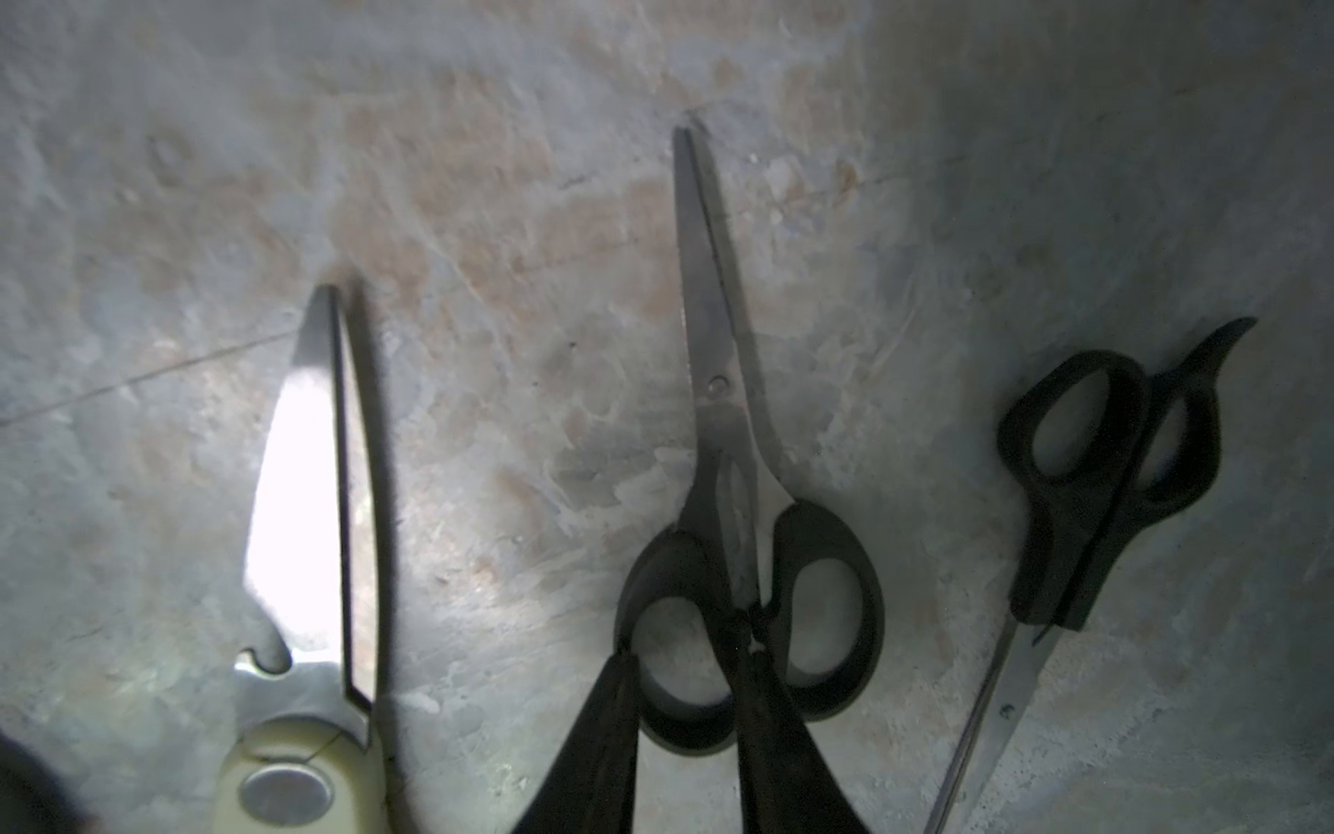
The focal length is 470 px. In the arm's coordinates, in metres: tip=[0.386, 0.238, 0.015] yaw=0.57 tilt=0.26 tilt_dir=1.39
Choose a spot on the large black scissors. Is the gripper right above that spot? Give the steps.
Large black scissors: at (738, 586)
Going straight down, the gripper lands at: (670, 637)
Gap right in the picture ≈ 0.014 m
Gap up in the picture ≈ 0.014 m
Picture right, in the arm's axes = (cos(yaw), sin(yaw)) = (cos(0.57), sin(0.57)) = (0.842, 0.540)
Picture up, in the arm's axes = (-sin(yaw), cos(yaw)) = (-0.540, 0.842)
Move = gap right × picture right + gap up × picture up = 0.014 × (0.842, 0.540) + 0.014 × (-0.540, 0.842) = (0.004, 0.019) m
Target = tip + move = (0.386, 0.238) + (0.004, 0.019) = (0.390, 0.257) m
Length of the move = √(0.004² + 0.019²) = 0.019 m
Lined up (within 0.02 m)? 0.019 < 0.02, so yes
